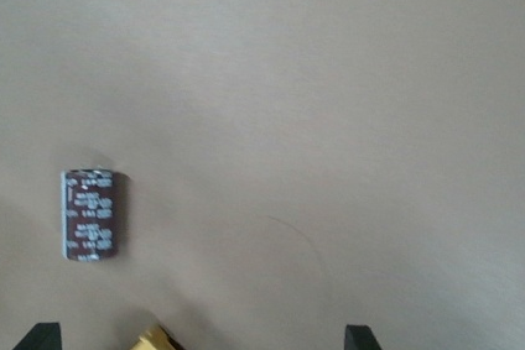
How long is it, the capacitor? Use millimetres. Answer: 48 mm
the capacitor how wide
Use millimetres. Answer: 27 mm
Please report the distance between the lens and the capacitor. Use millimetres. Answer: 249 mm
